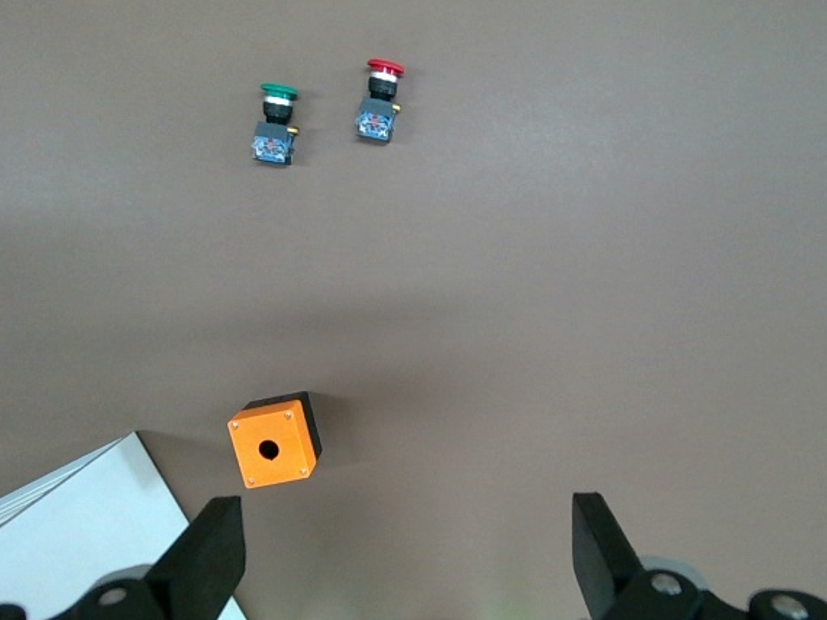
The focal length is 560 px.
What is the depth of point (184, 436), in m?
0.66
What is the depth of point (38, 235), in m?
0.62
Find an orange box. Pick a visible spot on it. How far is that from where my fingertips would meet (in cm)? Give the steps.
Where the fingertips would meet: pixel (408, 504), depth ≈ 16.4 cm
Orange box: pixel (275, 439), depth ≈ 59.1 cm
Ahead = object depth - fingertip depth = 59.1 - 16.4 = 42.7 cm
Right of the fingertips ≈ -16.8 cm
Down from the fingertips ≈ 8.7 cm
Distance = sqrt(ahead^2 + right^2 + down^2) = sqrt(42.7^2 + (-16.8)^2 + 8.7^2) = 46.7 cm
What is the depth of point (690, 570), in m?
0.68
